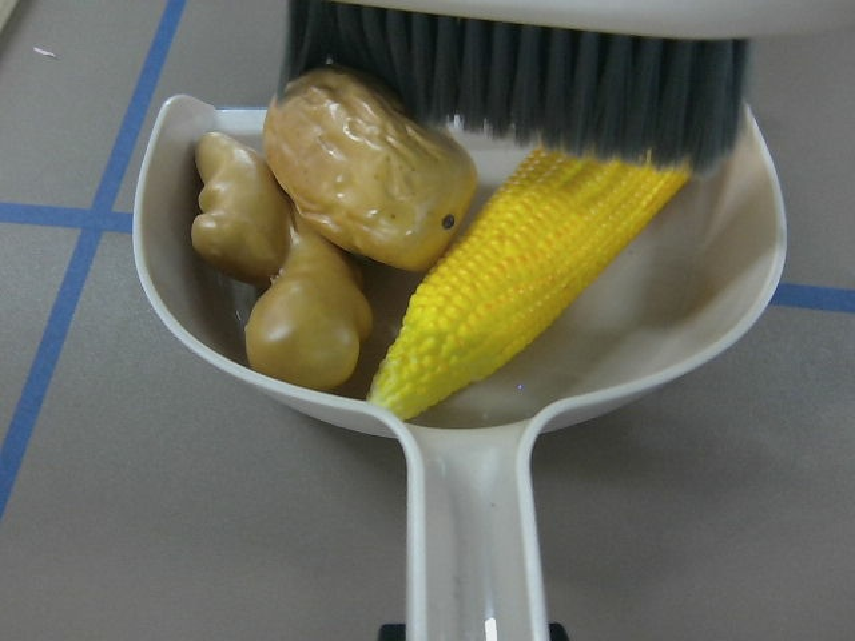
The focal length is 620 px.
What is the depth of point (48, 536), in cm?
22.9
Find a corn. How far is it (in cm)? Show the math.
Pixel: (565, 214)
Endpoints: (468, 230), (559, 315)
Apparent size = √((559 - 468)² + (315 - 230)²) = 125 px
Physical size ≈ 4.3 cm
Depth = focal length · physical size / apparent size = 620 · 4.3 / 125 = 21.3 cm
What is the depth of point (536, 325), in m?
0.21
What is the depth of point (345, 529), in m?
0.22
